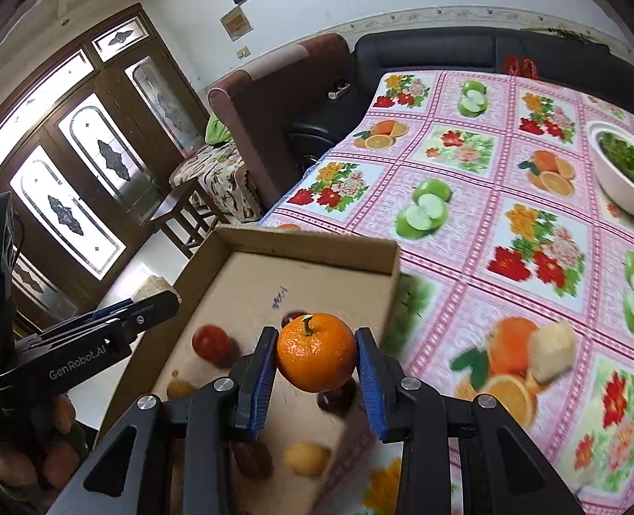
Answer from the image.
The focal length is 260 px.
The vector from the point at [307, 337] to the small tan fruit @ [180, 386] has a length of 153 millimeters.
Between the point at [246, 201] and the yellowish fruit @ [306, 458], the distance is 1654 millimeters.
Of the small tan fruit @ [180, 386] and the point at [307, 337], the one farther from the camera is the small tan fruit @ [180, 386].
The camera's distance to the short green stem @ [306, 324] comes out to 107 millimeters.
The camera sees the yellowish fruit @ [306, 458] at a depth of 121 millimeters.
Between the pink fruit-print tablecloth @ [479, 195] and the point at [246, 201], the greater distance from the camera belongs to the point at [246, 201].
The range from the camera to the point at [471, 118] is 296 millimeters.
